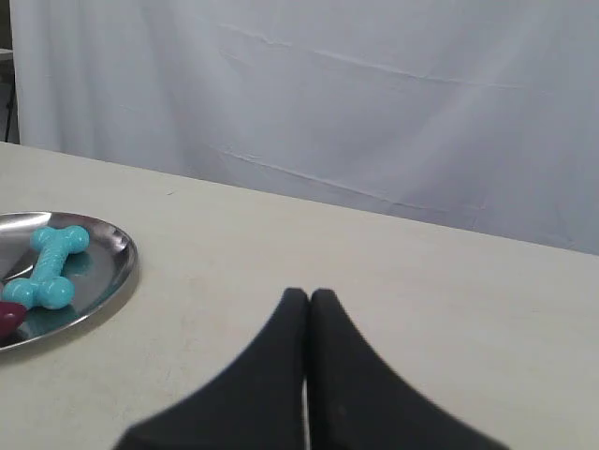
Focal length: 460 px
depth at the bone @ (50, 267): 0.47 metres
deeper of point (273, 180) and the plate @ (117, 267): point (273, 180)
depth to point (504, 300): 0.52 metres
